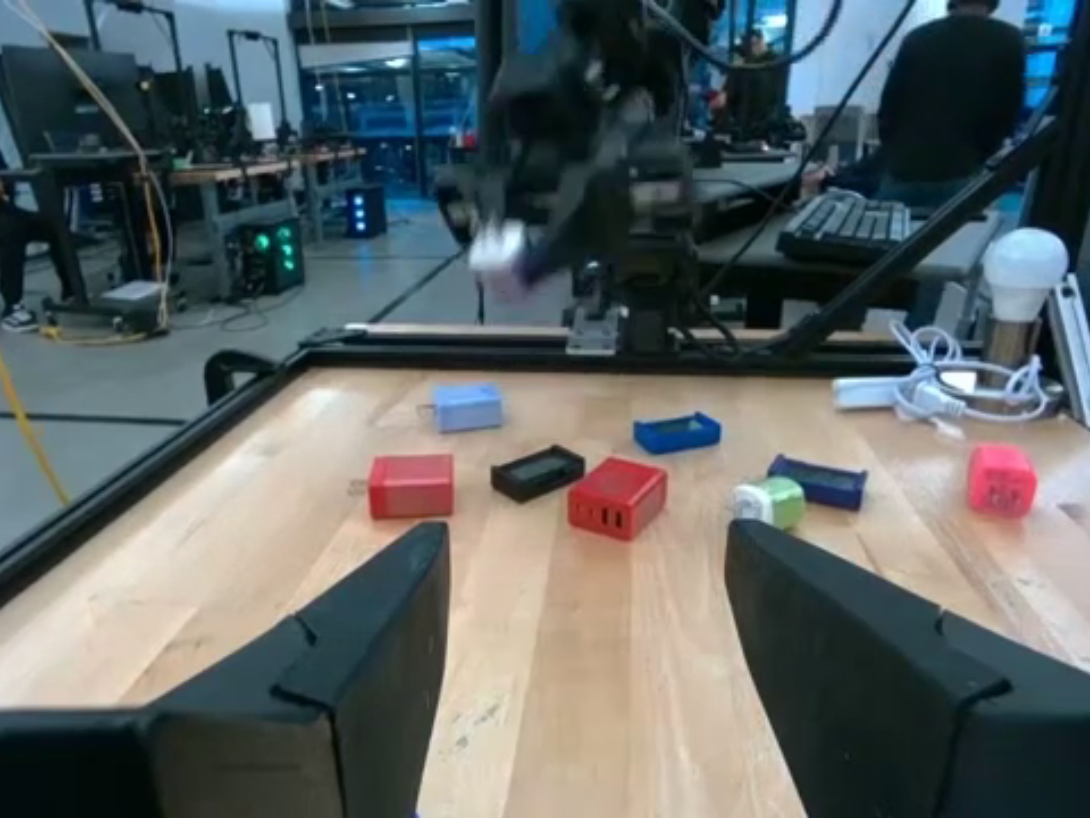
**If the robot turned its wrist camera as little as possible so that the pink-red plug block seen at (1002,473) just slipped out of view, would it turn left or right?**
left

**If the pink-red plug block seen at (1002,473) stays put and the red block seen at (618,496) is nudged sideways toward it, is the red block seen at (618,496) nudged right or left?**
right

